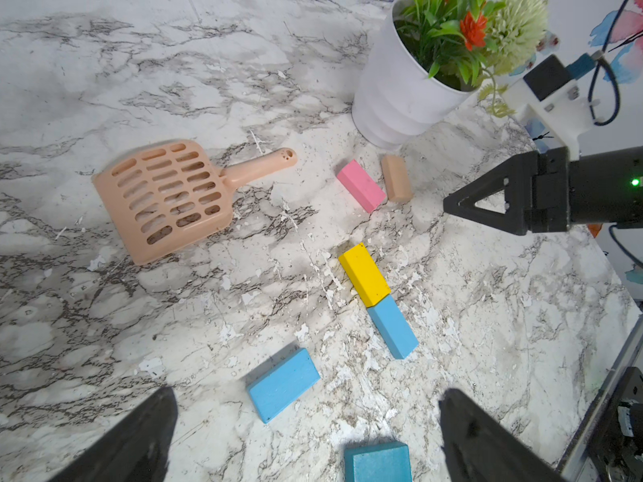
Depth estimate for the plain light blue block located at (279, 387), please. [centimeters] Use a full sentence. Measured from the camera, the plain light blue block located at (279, 387) is 22.7 cm away.
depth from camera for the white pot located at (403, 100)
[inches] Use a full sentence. Measured from the camera, the white pot located at (403, 100) is 12.0 in away.
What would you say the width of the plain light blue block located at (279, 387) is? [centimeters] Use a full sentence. To grasp the plain light blue block located at (279, 387), the gripper must open about 3.1 cm.
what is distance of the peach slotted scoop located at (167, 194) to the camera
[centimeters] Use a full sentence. Looking through the camera, the peach slotted scoop located at (167, 194) is about 23.3 cm away.
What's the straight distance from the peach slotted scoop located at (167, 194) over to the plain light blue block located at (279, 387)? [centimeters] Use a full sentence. In the real scene, the peach slotted scoop located at (167, 194) and the plain light blue block located at (279, 387) are separated by 18.1 cm, point to point.
